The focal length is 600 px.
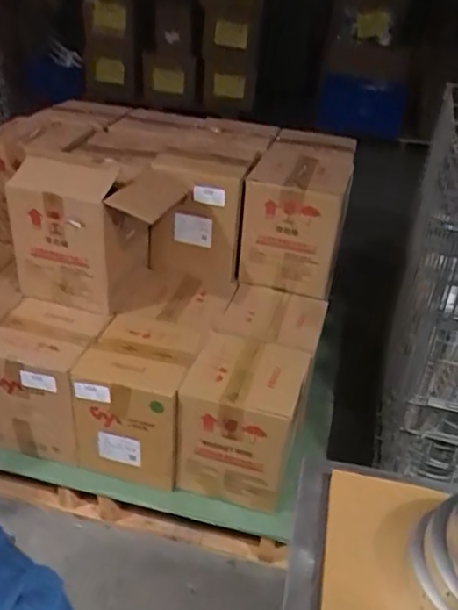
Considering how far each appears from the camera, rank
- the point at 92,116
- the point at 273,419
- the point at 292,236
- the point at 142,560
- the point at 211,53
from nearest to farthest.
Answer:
the point at 273,419 < the point at 142,560 < the point at 292,236 < the point at 92,116 < the point at 211,53

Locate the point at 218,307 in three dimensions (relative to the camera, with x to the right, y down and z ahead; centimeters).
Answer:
(-2.5, 0.7, 137.8)

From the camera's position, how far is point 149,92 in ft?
8.824

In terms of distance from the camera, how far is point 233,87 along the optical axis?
2.636 metres

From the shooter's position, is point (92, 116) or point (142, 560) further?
point (92, 116)

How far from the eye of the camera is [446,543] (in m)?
0.453

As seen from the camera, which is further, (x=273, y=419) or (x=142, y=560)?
(x=142, y=560)

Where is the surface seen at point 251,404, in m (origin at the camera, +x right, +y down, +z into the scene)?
(0.042, 0.187, 1.128)

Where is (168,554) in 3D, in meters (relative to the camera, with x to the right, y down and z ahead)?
(-0.127, 0.528, 1.256)

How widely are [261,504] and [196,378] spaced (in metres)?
0.293

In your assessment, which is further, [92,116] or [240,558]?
[92,116]

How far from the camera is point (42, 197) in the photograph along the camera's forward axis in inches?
47.07

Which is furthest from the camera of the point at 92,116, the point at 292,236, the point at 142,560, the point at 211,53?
the point at 211,53

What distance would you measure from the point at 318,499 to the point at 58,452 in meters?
0.846

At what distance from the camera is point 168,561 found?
124.3 centimetres

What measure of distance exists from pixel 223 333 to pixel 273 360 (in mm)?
131

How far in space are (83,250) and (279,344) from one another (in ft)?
1.494

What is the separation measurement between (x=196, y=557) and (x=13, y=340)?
23.25 inches

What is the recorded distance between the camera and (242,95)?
101.79 inches

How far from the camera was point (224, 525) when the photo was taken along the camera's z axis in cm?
121.6

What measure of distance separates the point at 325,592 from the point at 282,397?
65.8 centimetres

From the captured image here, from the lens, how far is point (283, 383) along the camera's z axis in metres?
1.149

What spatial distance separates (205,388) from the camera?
3.823 ft
